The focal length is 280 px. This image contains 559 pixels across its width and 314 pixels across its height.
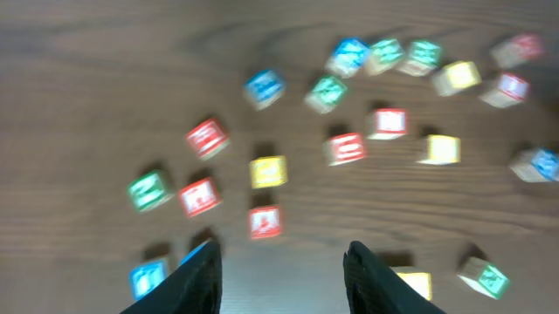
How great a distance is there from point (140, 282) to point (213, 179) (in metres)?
0.13

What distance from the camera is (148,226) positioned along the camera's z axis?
1.043 feet

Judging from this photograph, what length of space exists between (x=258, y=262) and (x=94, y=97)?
27.4 centimetres

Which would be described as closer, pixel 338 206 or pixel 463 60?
pixel 338 206

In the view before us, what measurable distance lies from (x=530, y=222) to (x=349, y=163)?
0.25 metres

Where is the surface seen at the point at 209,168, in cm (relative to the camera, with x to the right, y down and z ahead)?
(-8.5, 1.3, 33.4)

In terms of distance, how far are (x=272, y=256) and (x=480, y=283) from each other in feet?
0.78

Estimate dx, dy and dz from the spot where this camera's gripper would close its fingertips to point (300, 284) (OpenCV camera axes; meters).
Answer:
(0.023, 0.113, 0.231)

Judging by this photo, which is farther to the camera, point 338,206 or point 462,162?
point 462,162

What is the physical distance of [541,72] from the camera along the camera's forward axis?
15.81 inches

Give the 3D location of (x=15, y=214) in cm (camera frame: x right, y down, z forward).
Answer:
(-29.0, 6.2, 30.6)

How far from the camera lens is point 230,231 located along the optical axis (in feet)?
1.07

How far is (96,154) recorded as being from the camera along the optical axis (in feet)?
1.06

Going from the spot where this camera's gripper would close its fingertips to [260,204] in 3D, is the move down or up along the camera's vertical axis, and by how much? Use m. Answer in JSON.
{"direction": "down", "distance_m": 0.022}

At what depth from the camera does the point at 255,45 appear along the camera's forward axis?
1.190 feet

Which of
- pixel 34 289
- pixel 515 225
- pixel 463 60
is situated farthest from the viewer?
pixel 463 60

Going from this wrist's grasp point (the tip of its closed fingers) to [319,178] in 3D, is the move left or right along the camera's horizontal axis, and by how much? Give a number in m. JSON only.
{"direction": "right", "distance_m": 0.047}

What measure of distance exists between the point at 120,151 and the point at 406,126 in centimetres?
35.3

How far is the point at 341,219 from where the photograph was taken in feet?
1.12

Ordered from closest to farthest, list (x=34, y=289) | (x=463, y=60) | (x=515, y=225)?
1. (x=34, y=289)
2. (x=515, y=225)
3. (x=463, y=60)

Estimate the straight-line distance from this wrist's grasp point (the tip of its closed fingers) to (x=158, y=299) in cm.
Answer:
4.3

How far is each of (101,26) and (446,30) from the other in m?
0.46

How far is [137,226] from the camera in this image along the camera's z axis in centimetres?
31.7

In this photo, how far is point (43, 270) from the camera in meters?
0.30

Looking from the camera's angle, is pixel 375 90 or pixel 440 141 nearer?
pixel 440 141

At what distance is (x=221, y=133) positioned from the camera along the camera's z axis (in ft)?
1.12

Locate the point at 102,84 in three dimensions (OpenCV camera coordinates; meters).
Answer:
(-0.214, -0.087, 0.336)
